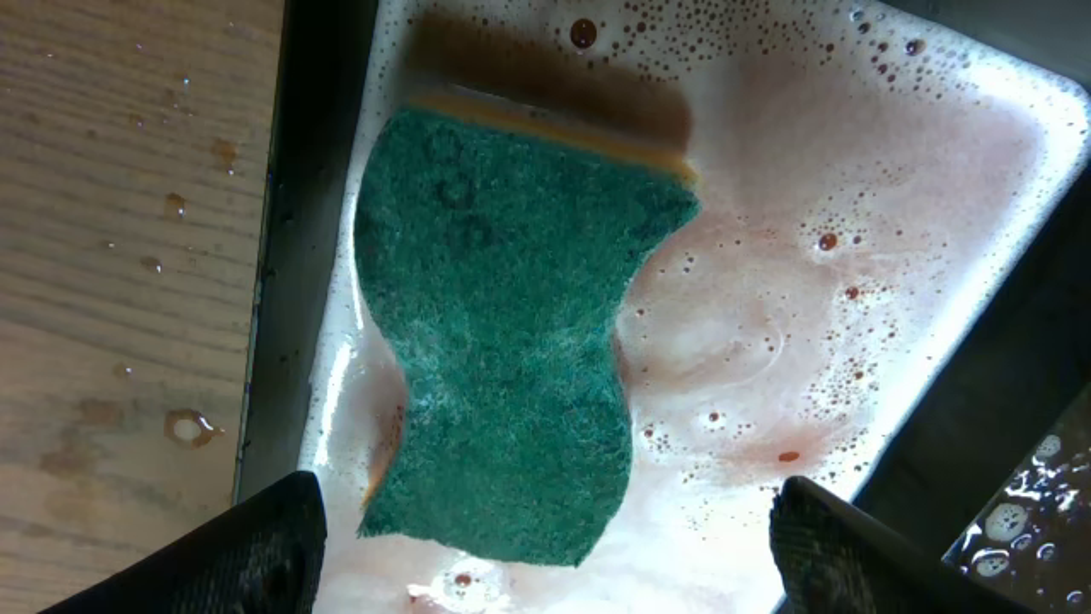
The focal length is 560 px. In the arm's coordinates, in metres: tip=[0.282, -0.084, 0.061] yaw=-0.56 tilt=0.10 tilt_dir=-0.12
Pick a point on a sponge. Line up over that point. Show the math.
Sponge: at (503, 341)
Where the gripper would land: (528, 373)
Offset right in the image ≈ -0.006 m
Offset up in the image ≈ 0.009 m
Image right, in the arm's axes = (cos(yaw), sin(yaw)) = (cos(-0.56), sin(-0.56)) = (0.847, -0.531)
Image up, in the arm's axes = (-sin(yaw), cos(yaw)) = (0.531, 0.847)
Move = offset right · image right + offset up · image up = -0.006 · (0.847, -0.531) + 0.009 · (0.531, 0.847) = (0.000, 0.011) m
Target = tip + move = (0.282, -0.084) + (0.000, 0.011) = (0.282, -0.073) m
Length of the move = √(0.000² + 0.011²) = 0.011 m
Lined up to begin with (within 0.02 m)? 0.011 < 0.02, so yes
